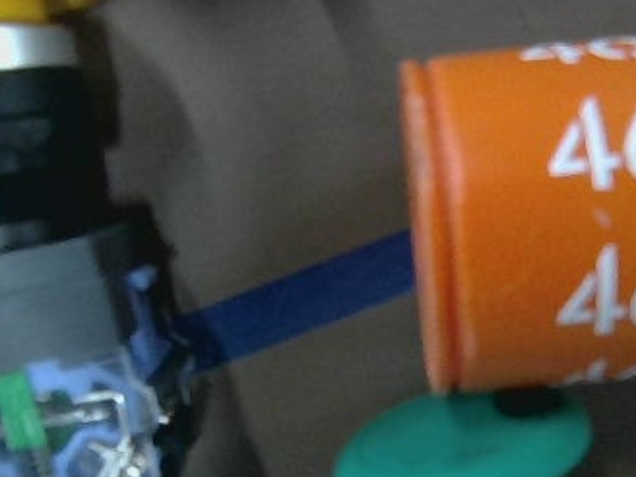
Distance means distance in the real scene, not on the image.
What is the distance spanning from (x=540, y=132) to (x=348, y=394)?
0.210 feet

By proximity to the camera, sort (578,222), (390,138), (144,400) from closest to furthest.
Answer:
(578,222) → (144,400) → (390,138)

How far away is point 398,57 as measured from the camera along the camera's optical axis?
145 mm

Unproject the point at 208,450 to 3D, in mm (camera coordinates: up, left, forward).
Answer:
(-36, 19, 152)

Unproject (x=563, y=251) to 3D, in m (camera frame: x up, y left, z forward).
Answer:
(-0.001, -0.028, 0.101)

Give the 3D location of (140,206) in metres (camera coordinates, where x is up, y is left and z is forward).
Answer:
(0.005, 0.028, 0.149)

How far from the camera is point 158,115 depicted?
0.484 ft

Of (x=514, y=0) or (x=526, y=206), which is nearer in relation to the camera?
(x=526, y=206)

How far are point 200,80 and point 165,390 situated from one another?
4.9 cm

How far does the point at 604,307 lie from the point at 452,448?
3.4 cm

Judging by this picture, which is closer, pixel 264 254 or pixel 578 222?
pixel 578 222

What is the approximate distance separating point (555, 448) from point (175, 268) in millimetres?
68

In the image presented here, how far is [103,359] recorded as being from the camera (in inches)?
4.82

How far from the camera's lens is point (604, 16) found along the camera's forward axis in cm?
14.2

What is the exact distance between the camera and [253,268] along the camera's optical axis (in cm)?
14.9

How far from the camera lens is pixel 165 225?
0.149 meters

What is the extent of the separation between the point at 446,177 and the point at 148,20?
0.065m

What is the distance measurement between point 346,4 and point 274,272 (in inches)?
1.73

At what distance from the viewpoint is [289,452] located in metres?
0.152

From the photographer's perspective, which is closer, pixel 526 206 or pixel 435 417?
pixel 526 206

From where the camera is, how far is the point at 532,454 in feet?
0.392

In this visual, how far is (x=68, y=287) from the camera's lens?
121mm

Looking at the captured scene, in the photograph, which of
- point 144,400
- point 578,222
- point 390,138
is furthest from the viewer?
point 390,138
